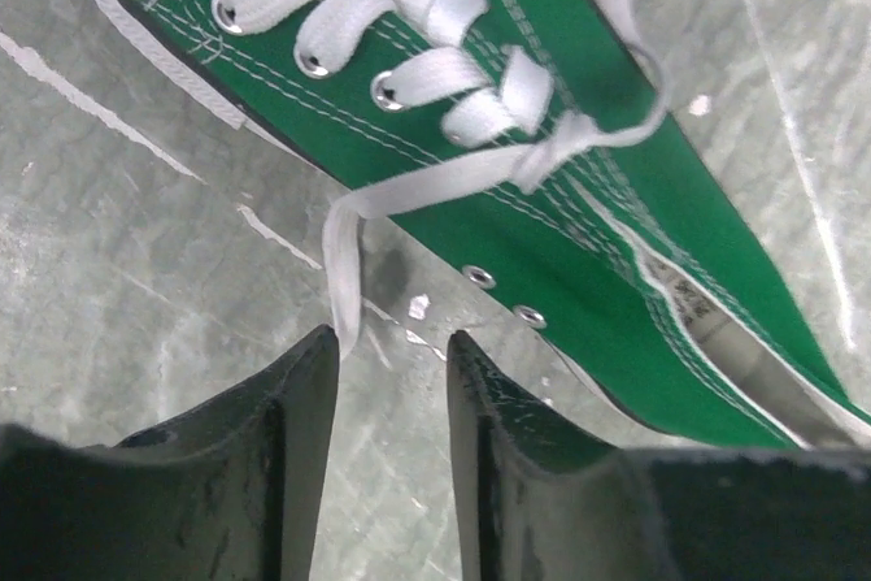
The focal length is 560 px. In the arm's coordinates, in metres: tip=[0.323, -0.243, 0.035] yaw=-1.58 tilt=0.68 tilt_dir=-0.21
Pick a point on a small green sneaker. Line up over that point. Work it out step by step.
Small green sneaker: at (438, 73)
Spot straight below the gripper: (381, 305)
Gap right in the image ≈ 0.006 m
Gap up in the image ≈ 0.064 m
Image right, in the arm's axes = (cos(yaw), sin(yaw)) = (cos(-1.58), sin(-1.58)) = (-0.009, -1.000)
Image up, in the arm's axes = (-sin(yaw), cos(yaw)) = (1.000, -0.009)
Move = gap right × image right + gap up × image up = 0.006 × (-0.009, -1.000) + 0.064 × (1.000, -0.009) = (0.064, -0.007) m
Goal = tip + move = (0.323, -0.243) + (0.064, -0.007) = (0.387, -0.250) m
Length of the move = √(0.064² + (-0.007)²) = 0.064 m
Lined up to begin with (within 0.02 m)? 0.064 ≥ 0.02, so no
